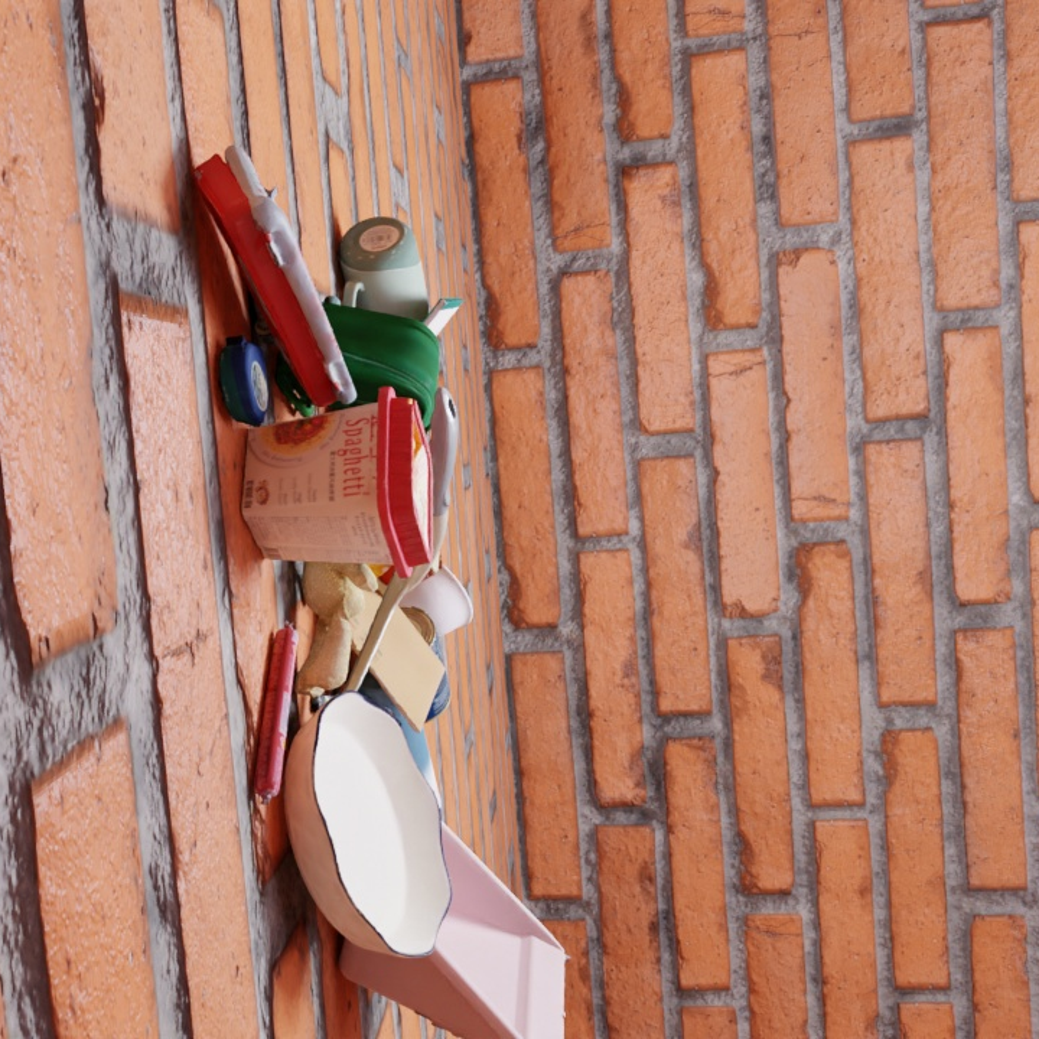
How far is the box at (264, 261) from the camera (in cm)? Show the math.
Opposite edges: (216, 155), (345, 404)
Physical size across the line of sight ≈ 19.3 cm
Size in the image = √((345 − 216)² + (404 − 155)²) = 280 px
Focal length ≈ 1320 px
Depth = focal length × physical size ÷ size in the image = 1320 × 19.3 ÷ 280 = 91.0 cm
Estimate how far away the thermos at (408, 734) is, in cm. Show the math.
Opposite edges: (362, 682), (442, 798)
Physical size across the line of sight ≈ 13.9 cm
Size in the image = √((442 − 362)² + (798 − 682)²) = 141 px
Depth = focal length × physical size ÷ size in the image = 1320 × 13.9 ÷ 141 = 130.1 cm
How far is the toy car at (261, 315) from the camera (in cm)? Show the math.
Opposite edges: (257, 225), (266, 349)
Physical size across the line of sight ≈ 9.3 cm
Size in the image = √((266 − 257)² + (349 − 225)²) = 124 px
Depth = focal length × physical size ÷ size in the image = 1320 × 9.3 ÷ 124 = 99.0 cm
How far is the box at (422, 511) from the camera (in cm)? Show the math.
Opposite edges: (427, 439), (379, 580)
Physical size across the line of sight ≈ 14.9 cm
Size in the image = √((427 − 379)² + (580 − 439)²) = 149 px
Depth = focal length × physical size ÷ size in the image = 1320 × 14.9 ÷ 149 = 132.0 cm
